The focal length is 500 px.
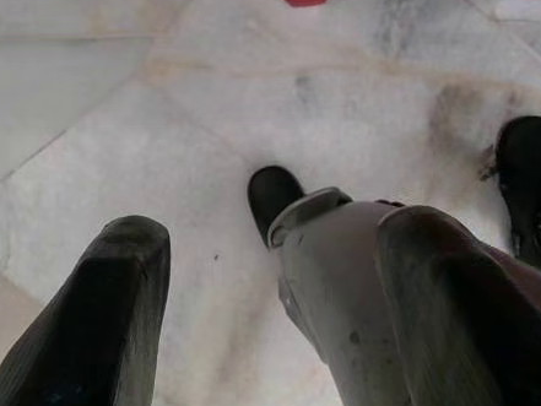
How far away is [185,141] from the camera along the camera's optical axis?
2.034 ft

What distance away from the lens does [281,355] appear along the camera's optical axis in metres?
0.654

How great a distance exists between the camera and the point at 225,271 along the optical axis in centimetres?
64.0

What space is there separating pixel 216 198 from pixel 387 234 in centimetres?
53.7

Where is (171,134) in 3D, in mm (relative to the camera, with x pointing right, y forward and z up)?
(-125, 618, 86)

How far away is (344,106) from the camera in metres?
0.627

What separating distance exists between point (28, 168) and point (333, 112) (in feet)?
1.276

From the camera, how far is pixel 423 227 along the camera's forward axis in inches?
3.67

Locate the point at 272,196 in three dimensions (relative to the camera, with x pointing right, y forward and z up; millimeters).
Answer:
(2, 607, 8)

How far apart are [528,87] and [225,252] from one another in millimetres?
430

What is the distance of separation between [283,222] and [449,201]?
350mm

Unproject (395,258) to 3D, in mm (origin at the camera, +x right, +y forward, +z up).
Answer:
(24, 96, -10)

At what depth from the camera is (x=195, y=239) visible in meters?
0.634

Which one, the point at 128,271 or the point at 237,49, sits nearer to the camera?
the point at 128,271

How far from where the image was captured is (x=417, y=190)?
0.644 meters

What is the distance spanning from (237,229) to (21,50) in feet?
1.145

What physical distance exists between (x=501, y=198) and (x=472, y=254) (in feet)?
2.061

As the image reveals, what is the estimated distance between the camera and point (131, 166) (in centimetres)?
61.9

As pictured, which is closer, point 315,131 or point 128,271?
point 128,271

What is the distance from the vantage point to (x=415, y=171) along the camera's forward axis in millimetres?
642
